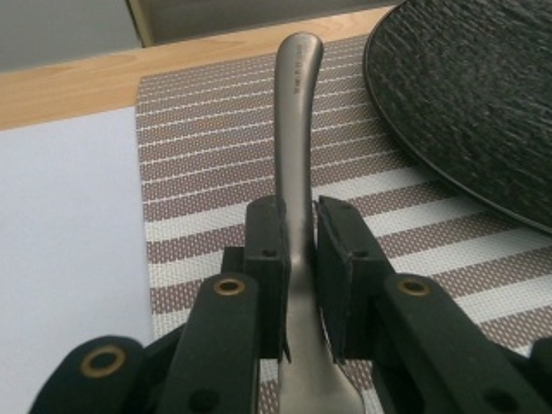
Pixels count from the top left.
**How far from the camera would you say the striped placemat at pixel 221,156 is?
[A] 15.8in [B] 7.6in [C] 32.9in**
[B]

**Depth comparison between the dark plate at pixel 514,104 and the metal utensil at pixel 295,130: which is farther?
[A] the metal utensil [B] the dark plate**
[B]

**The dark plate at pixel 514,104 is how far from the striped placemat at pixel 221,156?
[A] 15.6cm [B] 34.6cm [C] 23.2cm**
[A]

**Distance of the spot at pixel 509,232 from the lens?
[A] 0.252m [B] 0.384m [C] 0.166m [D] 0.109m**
[C]

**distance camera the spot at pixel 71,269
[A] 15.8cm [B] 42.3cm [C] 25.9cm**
[A]

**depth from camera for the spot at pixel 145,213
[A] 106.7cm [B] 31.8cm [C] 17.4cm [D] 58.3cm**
[C]

